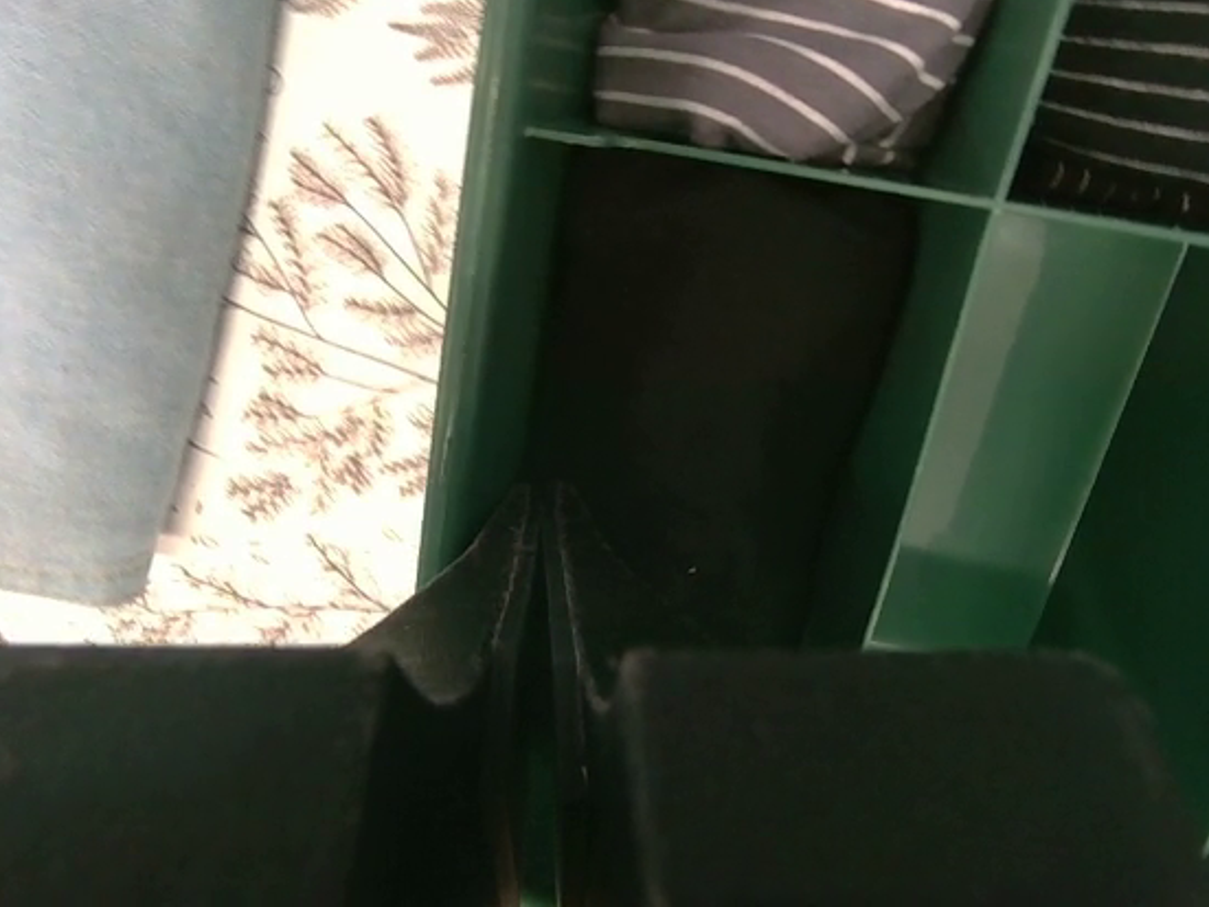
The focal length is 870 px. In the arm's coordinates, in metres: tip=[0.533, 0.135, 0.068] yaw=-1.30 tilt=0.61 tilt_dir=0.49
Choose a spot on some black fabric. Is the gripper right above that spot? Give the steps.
Black fabric: at (727, 304)
Going straight down, the gripper lands at: (556, 465)
Error right in the image ~ 0.030 m
Error up in the image ~ 0.031 m
Image right, in the arm's axes = (cos(yaw), sin(yaw)) = (cos(-1.30), sin(-1.30)) = (0.267, -0.964)
Image up, in the arm's axes = (-sin(yaw), cos(yaw)) = (0.964, 0.267)
Move = error right * image right + error up * image up = 0.030 * (0.267, -0.964) + 0.031 * (0.964, 0.267) = (0.038, -0.021) m
Target = tip + move = (0.533, 0.135) + (0.038, -0.021) = (0.571, 0.114) m
Length of the move = sqrt(0.038**2 + (-0.021)**2) = 0.043 m
Lined up (within 0.02 m)? 0.043 >= 0.02, so no
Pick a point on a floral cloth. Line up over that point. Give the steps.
Floral cloth: at (288, 545)
Going straight down, the gripper lands at: (556, 465)
Error right in the image ~ -0.074 m
Error up in the image ~ -0.040 m
Image right, in the arm's axes = (cos(yaw), sin(yaw)) = (cos(-1.30), sin(-1.30)) = (0.267, -0.964)
Image up, in the arm's axes = (-sin(yaw), cos(yaw)) = (0.964, 0.267)
Move = error right * image right + error up * image up = -0.074 * (0.267, -0.964) + (-0.040) * (0.964, 0.267) = (-0.058, 0.061) m
Target = tip + move = (0.533, 0.135) + (-0.058, 0.061) = (0.475, 0.196) m
Length of the move = sqrt((-0.058)**2 + 0.061**2) = 0.084 m
Already lined up (within 0.02 m)? 0.084 >= 0.02, so no
